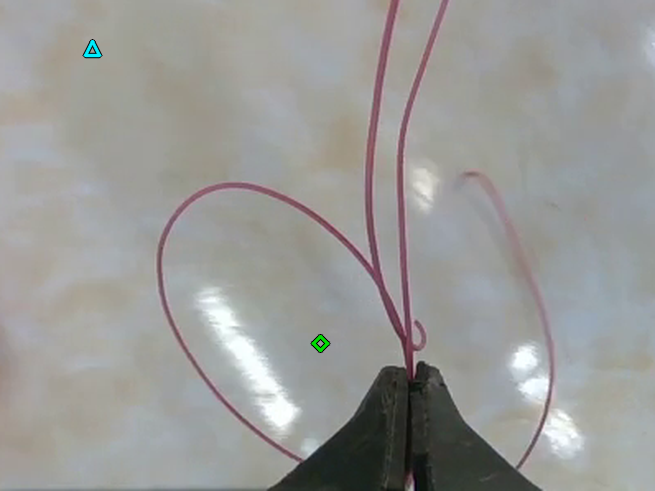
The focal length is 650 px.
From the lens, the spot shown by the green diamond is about 231 millimeters away.
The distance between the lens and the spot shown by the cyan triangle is 235 millimeters.
